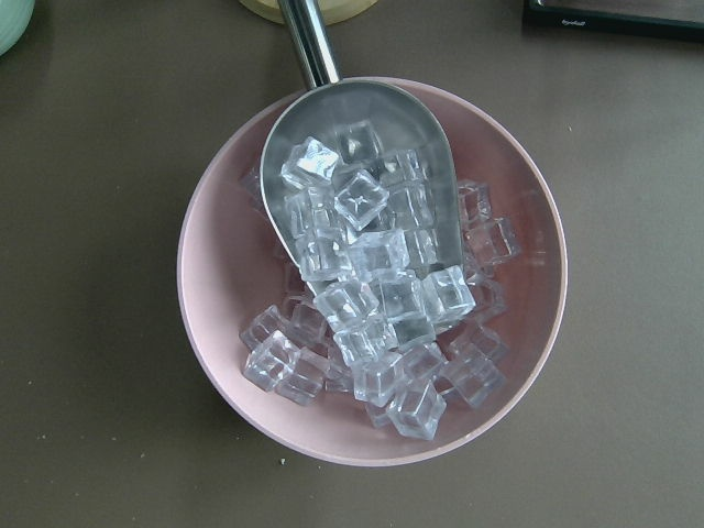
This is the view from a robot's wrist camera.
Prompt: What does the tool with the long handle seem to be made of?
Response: Shiny metal

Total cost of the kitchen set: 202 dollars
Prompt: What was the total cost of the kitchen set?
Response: 202 dollars

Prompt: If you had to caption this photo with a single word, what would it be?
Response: Cubes

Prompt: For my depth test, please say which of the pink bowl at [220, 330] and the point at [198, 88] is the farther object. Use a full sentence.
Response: Of the pink bowl at [220, 330] and the point at [198, 88], the one with the larger depth is the point at [198, 88].

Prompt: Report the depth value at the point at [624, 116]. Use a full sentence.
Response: The estimated depth of the point at [624, 116] from the camera is 35.7cm.

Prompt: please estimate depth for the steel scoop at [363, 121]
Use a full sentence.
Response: The distance from the camera to the steel scoop at [363, 121] comes out to 26.8cm.

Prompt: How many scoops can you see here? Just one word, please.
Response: One

